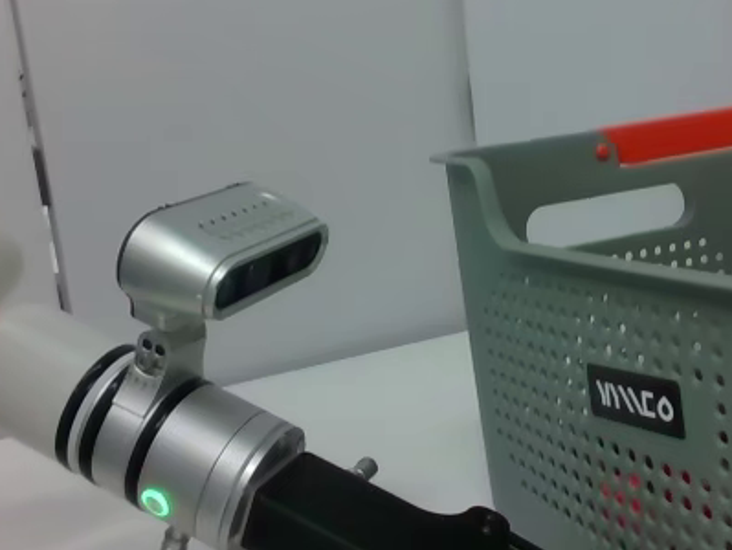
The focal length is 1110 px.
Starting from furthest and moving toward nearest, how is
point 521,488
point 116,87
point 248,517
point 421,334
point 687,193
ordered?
point 421,334, point 116,87, point 687,193, point 521,488, point 248,517

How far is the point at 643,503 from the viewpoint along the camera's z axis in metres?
0.44

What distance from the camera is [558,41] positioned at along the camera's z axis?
0.87m

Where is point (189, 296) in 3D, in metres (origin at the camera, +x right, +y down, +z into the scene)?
(-0.068, 0.008, 0.436)

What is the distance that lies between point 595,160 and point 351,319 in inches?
15.82

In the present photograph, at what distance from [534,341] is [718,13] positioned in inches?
13.48

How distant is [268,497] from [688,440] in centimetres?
16.2

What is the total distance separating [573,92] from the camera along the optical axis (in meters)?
0.86

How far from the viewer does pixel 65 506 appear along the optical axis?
0.70 metres

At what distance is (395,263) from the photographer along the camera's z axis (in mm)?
989

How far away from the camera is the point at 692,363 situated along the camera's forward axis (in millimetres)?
394

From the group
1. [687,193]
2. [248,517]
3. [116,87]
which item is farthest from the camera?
[116,87]

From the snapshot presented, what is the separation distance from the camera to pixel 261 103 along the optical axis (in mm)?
923

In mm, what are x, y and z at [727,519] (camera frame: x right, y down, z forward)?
(130, 88, 399)

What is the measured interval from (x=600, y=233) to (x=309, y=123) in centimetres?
26.3

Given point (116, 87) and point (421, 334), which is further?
point (421, 334)

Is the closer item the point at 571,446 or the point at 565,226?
the point at 571,446

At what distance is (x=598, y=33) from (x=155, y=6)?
0.35 m

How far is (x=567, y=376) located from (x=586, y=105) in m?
0.43

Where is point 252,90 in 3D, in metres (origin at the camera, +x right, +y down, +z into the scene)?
(-0.094, -0.152, 0.918)

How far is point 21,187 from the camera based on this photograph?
862mm

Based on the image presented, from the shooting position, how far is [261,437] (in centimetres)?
45.2

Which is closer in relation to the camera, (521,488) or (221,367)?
(521,488)
